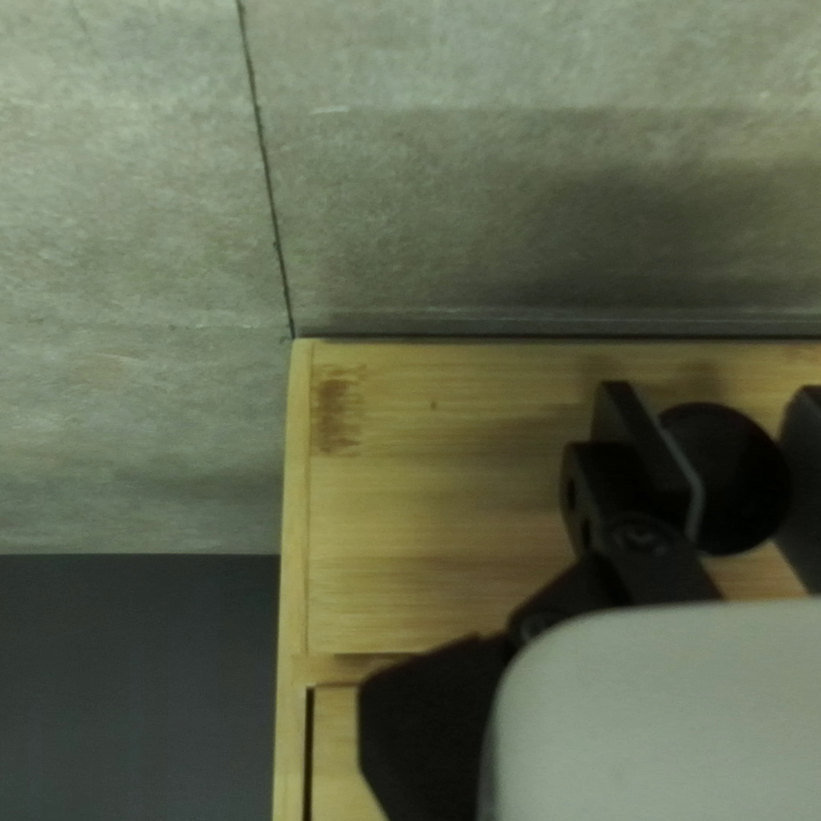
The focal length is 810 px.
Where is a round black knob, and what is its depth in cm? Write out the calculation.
Position in the image: (726, 477)
Edge pixels: (711, 402), (754, 547)
Apparent size = √((754 - 711)² + (547 - 402)²) = 151 px
Physical size ≈ 2.9 cm
Distance from the camera = focal length · physical size / apparent size = 810 · 2.9 / 151 = 15.6 cm
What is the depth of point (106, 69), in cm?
12.4
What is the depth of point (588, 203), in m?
0.159
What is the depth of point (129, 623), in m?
0.497
